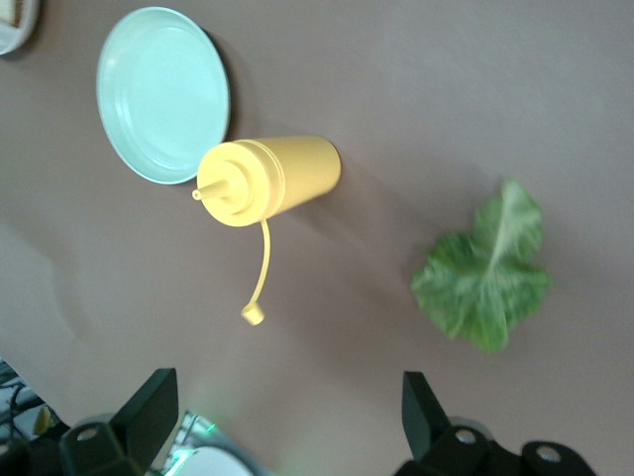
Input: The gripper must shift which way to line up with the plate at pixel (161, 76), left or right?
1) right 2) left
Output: 2
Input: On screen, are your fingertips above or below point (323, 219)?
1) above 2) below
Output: 2
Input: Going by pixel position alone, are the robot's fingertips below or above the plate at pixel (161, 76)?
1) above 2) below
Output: 2
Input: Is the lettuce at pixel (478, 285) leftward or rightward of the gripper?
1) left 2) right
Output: 2
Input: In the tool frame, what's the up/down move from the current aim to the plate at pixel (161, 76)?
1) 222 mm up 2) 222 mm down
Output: 1
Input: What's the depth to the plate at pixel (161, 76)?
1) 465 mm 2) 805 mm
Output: 1
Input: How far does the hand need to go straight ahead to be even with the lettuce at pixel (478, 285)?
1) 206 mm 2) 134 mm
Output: 1
